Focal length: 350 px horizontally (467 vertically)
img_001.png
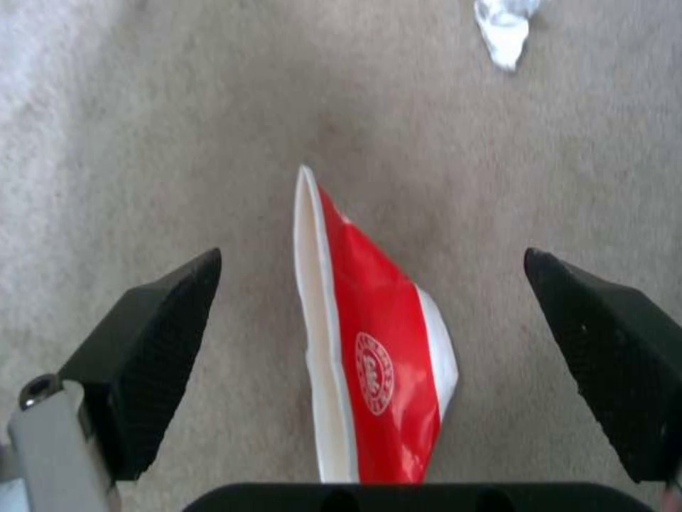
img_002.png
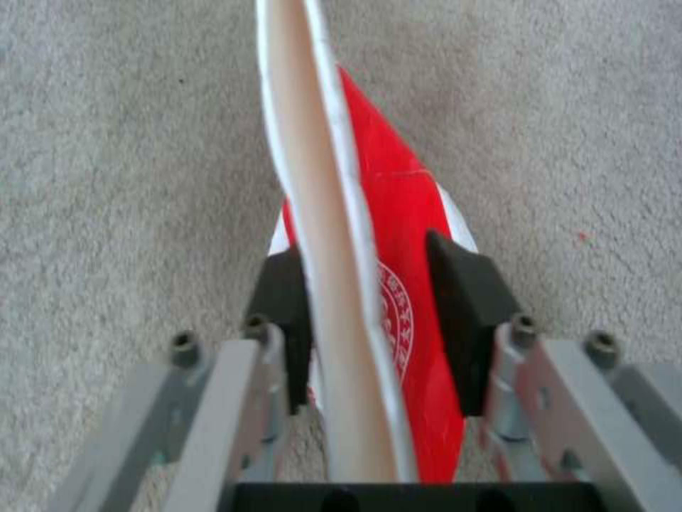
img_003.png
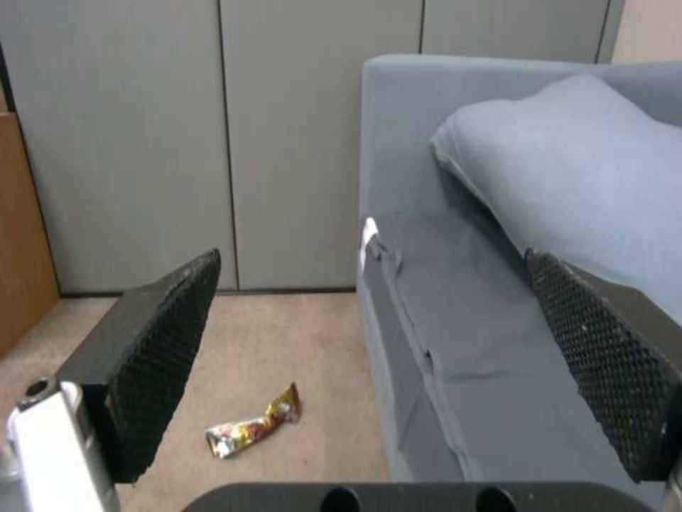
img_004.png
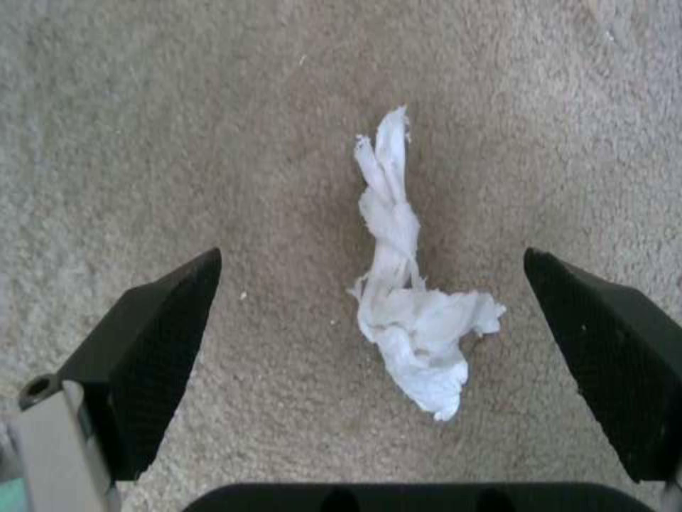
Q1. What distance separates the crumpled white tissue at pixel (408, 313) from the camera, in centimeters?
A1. 12.4 centimetres

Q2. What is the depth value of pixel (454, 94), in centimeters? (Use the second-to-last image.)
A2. 93.8 centimetres

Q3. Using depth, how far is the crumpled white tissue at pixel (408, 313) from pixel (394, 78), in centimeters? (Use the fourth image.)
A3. 7.9 centimetres

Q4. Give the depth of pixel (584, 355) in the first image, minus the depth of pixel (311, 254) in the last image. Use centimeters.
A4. -6.0 centimetres

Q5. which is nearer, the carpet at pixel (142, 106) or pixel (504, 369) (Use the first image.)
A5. pixel (504, 369)

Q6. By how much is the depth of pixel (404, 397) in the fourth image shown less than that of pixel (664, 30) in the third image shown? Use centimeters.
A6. 79.4 centimetres

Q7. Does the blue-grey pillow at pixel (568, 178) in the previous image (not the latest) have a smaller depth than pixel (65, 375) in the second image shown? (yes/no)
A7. no

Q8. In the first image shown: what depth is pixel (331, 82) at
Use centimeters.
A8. 31.5 centimetres

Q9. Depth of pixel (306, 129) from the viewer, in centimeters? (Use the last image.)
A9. 14.9 centimetres

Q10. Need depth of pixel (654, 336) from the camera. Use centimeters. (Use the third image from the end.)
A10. 17.2 centimetres

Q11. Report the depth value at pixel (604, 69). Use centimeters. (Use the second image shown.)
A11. 18.4 centimetres

